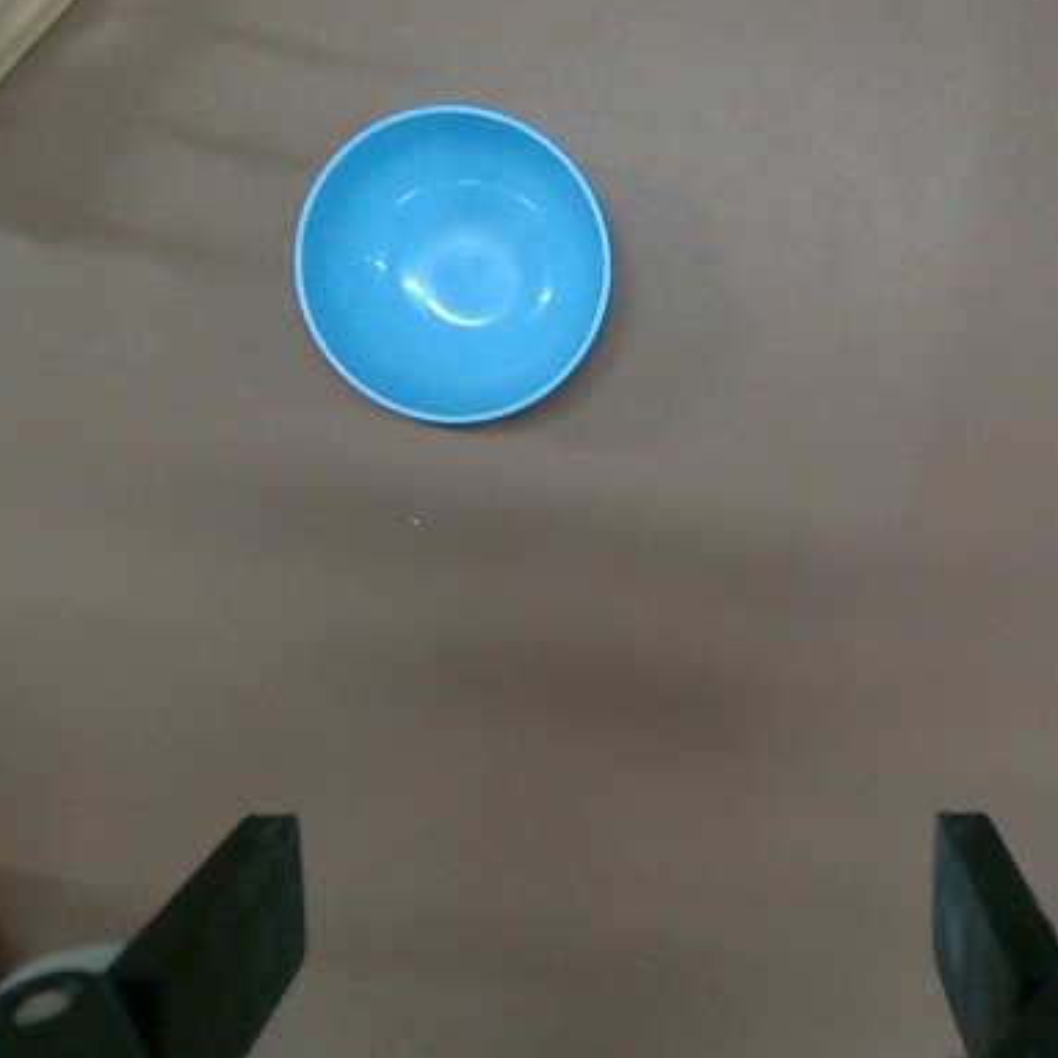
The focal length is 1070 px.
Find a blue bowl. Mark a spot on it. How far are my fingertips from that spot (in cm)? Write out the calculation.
Where the fingertips would meet: pixel (621, 837), depth ~ 16.4 cm
Blue bowl: pixel (454, 252), depth ~ 49.3 cm
Ahead = object depth - fingertip depth = 49.3 - 16.4 = 32.9 cm
Right of the fingertips ~ -9.7 cm
Down from the fingertips ~ -14.5 cm
Straight-line distance = sqrt(ahead**2 + right**2 + down**2) = sqrt(32.9**2 + (-9.7)**2 + (-14.5)**2) = 37.2 cm
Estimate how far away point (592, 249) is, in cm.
46.8
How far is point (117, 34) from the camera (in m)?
0.490
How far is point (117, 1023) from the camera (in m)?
0.102
